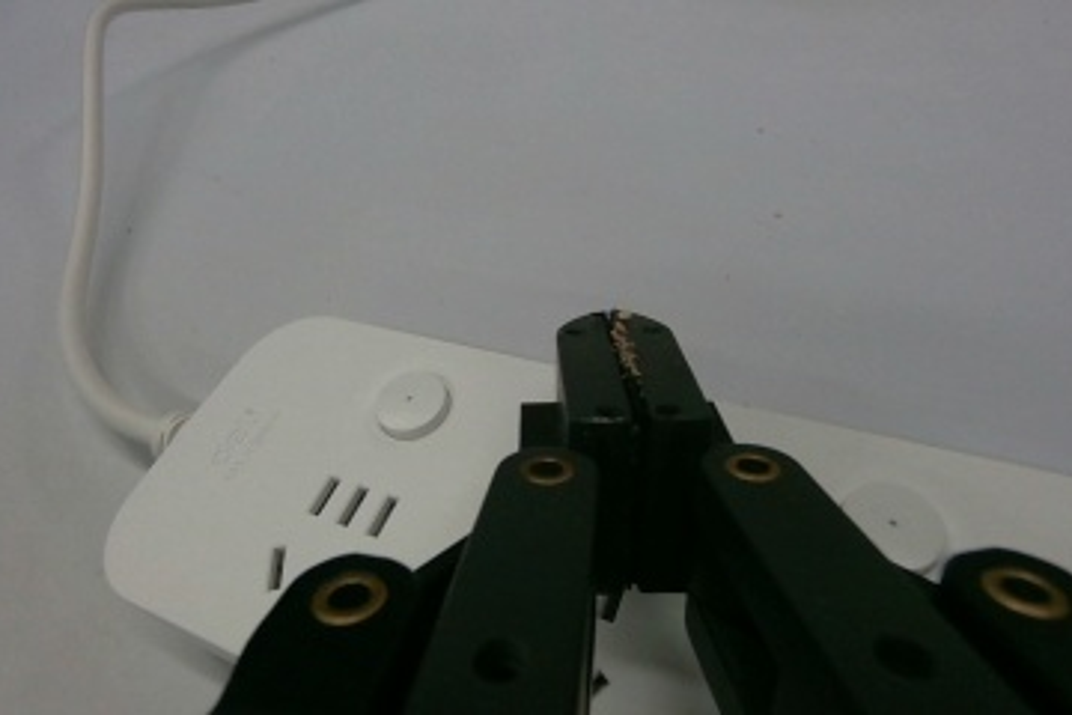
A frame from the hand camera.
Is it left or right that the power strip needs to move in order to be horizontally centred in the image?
right
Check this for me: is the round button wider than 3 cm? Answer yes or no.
no
